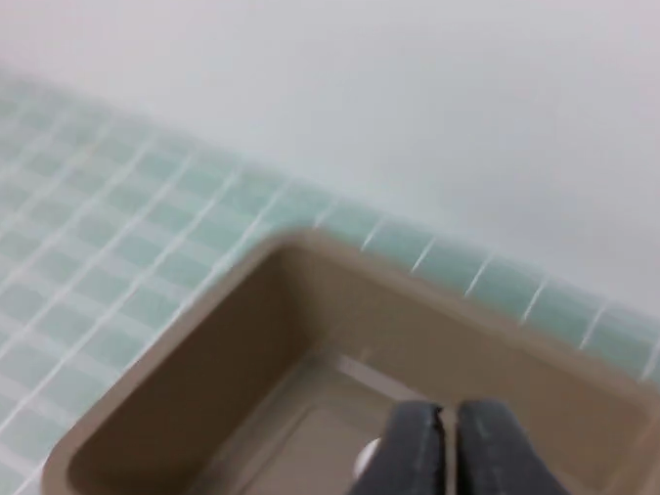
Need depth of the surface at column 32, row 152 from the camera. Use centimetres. about 90.0 cm
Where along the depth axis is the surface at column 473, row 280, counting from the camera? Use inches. about 26.6 in
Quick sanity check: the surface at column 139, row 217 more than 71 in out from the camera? no
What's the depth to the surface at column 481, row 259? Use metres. about 0.684 m
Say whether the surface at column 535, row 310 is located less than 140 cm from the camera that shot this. yes
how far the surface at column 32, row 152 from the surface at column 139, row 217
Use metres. about 0.164 m
